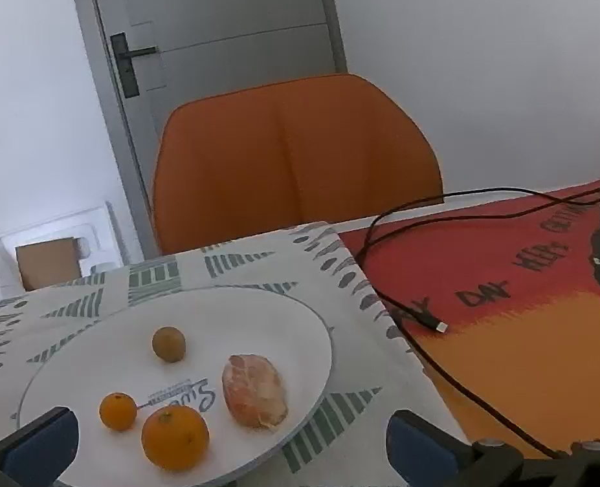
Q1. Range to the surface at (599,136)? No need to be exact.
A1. 69 cm

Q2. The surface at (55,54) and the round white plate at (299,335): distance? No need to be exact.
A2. 160 cm

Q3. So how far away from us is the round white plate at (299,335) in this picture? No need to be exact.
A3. 32 cm

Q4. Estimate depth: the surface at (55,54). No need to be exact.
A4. 146 cm

